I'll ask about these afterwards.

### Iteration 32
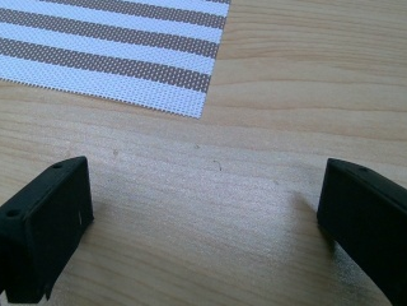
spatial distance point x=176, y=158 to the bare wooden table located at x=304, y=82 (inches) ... 2.9
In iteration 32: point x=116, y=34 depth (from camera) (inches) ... 5.6
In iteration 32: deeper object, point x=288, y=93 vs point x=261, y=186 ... point x=288, y=93

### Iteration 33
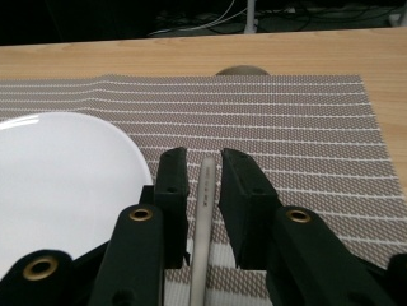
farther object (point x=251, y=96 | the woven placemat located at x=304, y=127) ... point x=251, y=96
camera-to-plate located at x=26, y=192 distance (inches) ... 6.8
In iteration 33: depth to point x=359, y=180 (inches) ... 6.3
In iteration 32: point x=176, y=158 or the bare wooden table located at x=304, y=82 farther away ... bare wooden table located at x=304, y=82

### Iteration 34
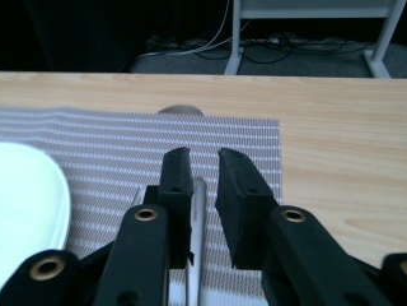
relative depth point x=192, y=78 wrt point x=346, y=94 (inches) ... 1.6

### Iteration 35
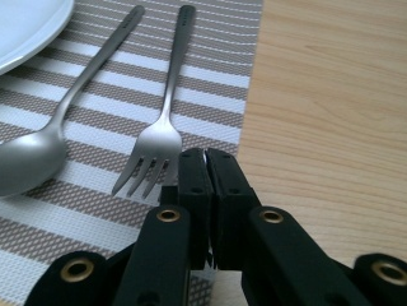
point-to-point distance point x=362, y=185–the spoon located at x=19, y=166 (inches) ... 6.3
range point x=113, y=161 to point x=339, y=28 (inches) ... 8.4
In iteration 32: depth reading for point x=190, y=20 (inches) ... 6.0
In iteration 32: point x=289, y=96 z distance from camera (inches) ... 5.2
